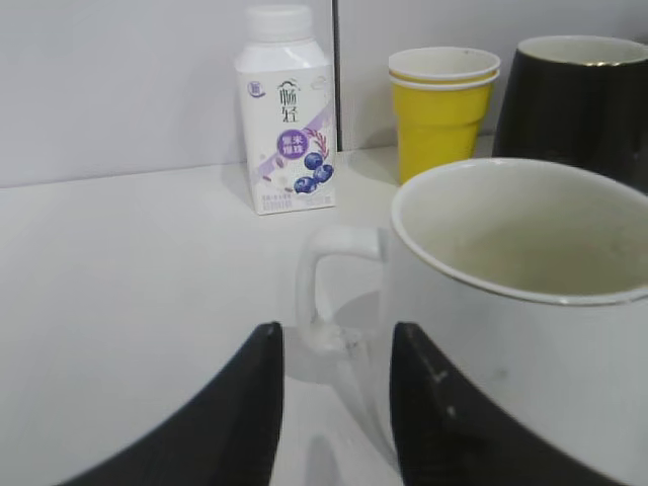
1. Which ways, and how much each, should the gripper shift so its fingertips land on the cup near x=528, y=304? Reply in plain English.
Shift 44 mm to the right, 18 mm up and 2 mm forward.
